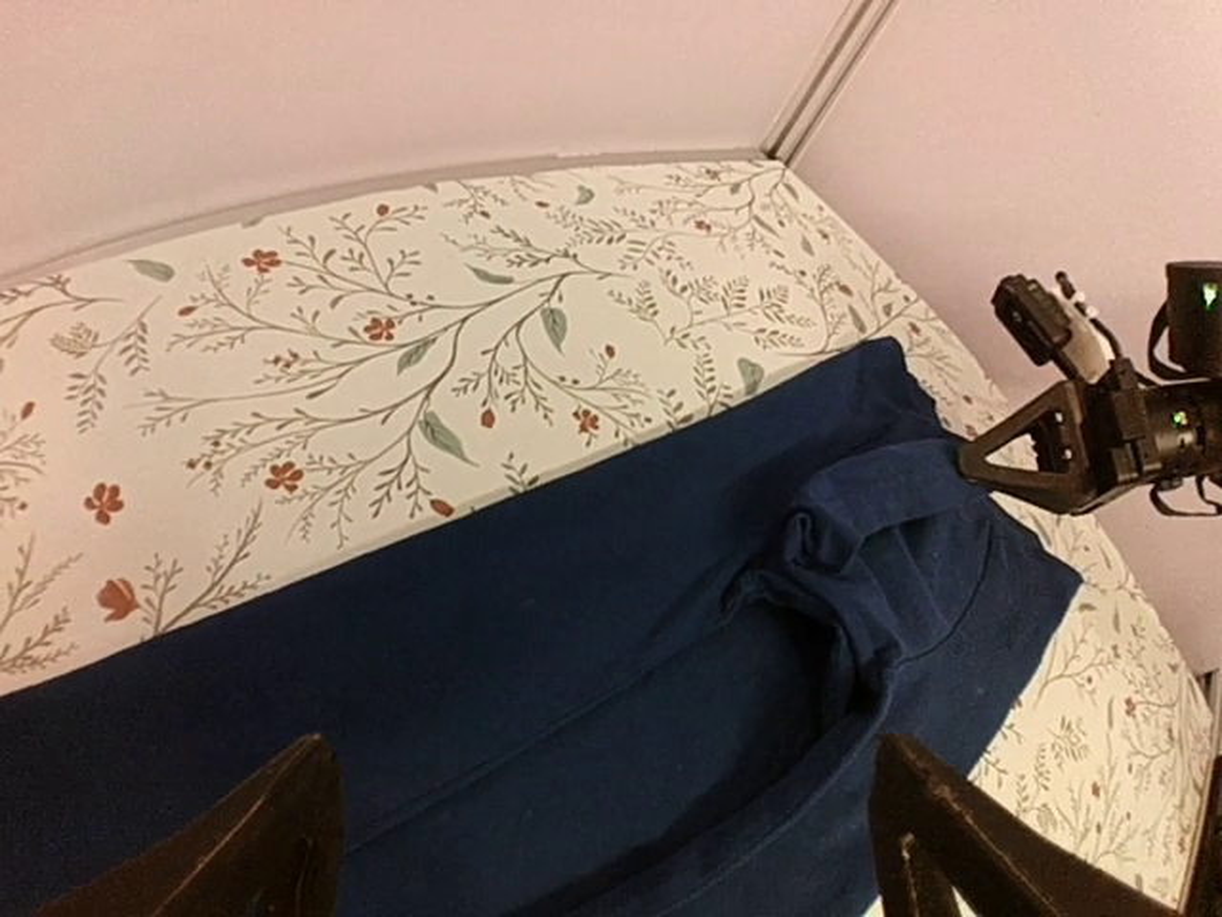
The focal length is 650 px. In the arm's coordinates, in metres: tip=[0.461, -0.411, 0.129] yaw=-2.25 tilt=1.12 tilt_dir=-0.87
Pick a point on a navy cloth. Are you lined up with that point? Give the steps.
Navy cloth: at (604, 696)
Going straight down, the gripper lands at: (464, 819)
Error right in the picture ≈ 0.047 m
Error up in the picture ≈ 0.048 m
Picture right, in the arm's axes = (cos(yaw), sin(yaw)) = (cos(-2.25), sin(-2.25)) = (-0.628, -0.778)
Picture up, in the arm's axes = (-sin(yaw), cos(yaw)) = (0.778, -0.628)
Move = error right × picture right + error up × picture up = 0.047 × (-0.628, -0.778) + 0.048 × (0.778, -0.628) = (0.008, -0.067) m
Goal = tip + move = (0.461, -0.411) + (0.008, -0.067) = (0.469, -0.478) m
Length of the move = √(0.008² + (-0.067)²) = 0.067 m
Lined up (within 0.02 m)? 0.067 ≥ 0.02, so no
